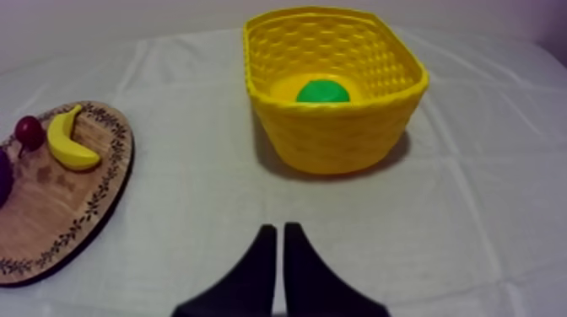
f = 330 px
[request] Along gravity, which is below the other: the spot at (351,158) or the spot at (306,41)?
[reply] spot at (351,158)
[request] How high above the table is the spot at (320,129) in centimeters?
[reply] 7.4
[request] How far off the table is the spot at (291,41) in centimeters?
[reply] 5.9
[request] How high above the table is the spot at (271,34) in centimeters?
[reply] 7.5
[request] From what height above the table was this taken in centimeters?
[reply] 26.3
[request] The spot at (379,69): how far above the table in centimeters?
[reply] 4.9
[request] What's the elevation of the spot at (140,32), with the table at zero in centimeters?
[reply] 1.7
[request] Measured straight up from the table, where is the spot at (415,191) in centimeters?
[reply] 0.0
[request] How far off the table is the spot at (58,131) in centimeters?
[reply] 3.1
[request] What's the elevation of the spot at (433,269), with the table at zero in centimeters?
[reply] 0.0
